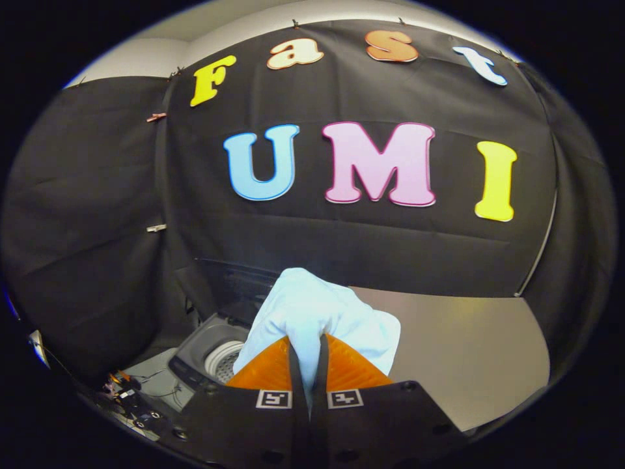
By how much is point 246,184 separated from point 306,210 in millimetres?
264

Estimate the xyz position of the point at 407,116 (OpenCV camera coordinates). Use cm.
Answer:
(29.3, -42.4, 51.9)

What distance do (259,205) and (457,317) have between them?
0.73 m

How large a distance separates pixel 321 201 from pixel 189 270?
2.780ft

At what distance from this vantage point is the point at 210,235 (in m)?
0.91

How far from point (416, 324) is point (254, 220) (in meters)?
0.70

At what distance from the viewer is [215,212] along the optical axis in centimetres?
85.6

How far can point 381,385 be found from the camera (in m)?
0.07

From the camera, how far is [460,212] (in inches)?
22.02

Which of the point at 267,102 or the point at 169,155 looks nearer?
the point at 267,102

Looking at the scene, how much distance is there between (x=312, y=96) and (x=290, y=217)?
0.51 m

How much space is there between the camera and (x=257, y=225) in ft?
2.66

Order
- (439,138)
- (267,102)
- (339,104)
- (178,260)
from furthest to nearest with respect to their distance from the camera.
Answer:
(178,260) > (267,102) > (339,104) > (439,138)

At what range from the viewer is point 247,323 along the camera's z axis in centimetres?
54.3

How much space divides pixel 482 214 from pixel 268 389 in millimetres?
754

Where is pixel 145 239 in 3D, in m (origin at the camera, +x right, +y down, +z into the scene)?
(-0.877, 0.017, 0.869)

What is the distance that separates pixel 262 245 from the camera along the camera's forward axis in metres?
0.83

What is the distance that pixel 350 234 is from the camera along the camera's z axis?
0.71 m

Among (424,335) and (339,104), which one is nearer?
(424,335)

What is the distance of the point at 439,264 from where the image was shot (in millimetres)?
632

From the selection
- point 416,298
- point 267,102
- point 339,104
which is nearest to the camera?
point 416,298

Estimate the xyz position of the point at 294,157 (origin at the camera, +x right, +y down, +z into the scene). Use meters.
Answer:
(-0.060, -0.299, 0.682)

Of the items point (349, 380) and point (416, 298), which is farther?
point (416, 298)
